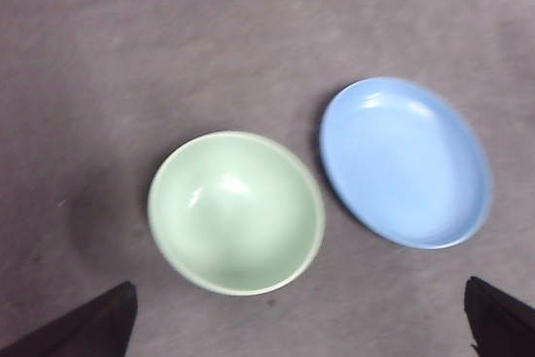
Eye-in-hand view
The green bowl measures 5.5 inches across.
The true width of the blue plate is 8.0 inches.
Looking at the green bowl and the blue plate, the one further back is the blue plate.
